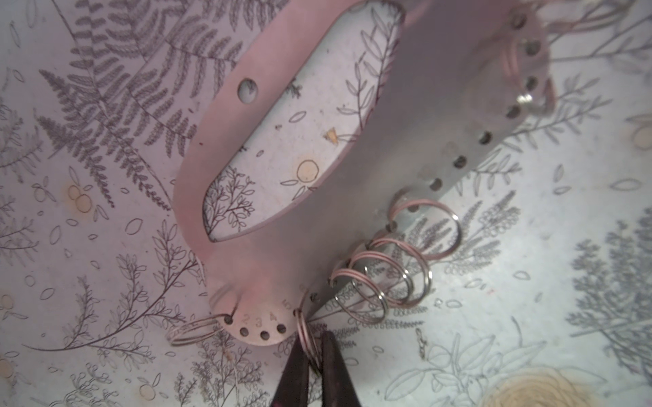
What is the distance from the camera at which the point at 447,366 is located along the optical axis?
0.300 feet

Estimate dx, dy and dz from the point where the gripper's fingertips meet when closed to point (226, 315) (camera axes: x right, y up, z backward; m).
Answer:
(-0.040, 0.008, -0.009)

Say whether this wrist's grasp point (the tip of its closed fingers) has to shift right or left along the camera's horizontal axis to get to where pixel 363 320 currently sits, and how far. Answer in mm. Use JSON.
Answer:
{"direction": "right", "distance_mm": 20}

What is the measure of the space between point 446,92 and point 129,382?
190 mm

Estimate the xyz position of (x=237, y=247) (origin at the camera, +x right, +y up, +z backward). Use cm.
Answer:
(-3.3, -1.3, -9.7)

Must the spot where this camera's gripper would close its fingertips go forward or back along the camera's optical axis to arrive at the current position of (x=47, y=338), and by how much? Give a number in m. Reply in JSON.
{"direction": "forward", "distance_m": 0.029}

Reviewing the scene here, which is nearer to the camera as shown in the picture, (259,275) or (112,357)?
(259,275)

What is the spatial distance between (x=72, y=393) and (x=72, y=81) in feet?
0.503

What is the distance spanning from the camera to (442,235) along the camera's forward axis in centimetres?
8.4

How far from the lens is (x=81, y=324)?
117 millimetres

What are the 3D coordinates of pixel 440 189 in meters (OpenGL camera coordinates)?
(0.044, 0.008, -0.082)

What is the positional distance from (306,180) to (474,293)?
7.5cm

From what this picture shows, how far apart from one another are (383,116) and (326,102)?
0.83 inches

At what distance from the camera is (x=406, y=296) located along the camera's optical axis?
8.9cm

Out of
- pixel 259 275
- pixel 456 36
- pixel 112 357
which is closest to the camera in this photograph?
pixel 456 36

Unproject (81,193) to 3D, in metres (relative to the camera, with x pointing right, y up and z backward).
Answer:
(-0.108, 0.009, -0.105)

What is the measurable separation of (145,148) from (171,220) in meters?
0.030

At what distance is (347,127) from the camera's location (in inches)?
3.28

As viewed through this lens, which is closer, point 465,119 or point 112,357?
point 465,119

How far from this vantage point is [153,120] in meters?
0.094

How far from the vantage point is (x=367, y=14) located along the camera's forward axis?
77 mm

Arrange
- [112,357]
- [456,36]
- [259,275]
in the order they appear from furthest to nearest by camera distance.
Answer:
1. [112,357]
2. [259,275]
3. [456,36]

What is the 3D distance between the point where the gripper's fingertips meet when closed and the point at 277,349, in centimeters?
1.9

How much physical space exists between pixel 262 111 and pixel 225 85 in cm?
1.7

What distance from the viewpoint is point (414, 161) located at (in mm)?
81

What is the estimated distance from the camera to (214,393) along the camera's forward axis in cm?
11.1

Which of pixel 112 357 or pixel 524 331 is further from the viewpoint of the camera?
pixel 112 357
